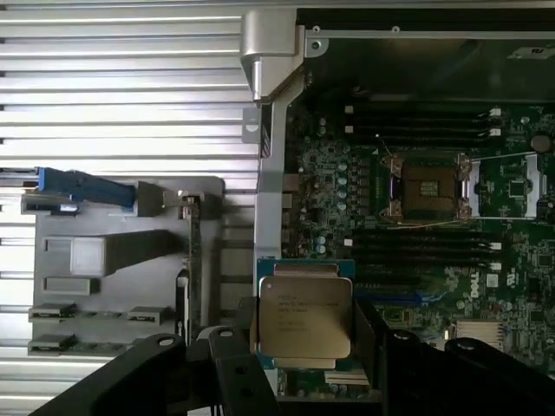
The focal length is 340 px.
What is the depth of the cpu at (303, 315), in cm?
14.0
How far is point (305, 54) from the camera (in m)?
0.220
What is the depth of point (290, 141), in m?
0.369
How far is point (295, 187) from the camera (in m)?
0.339
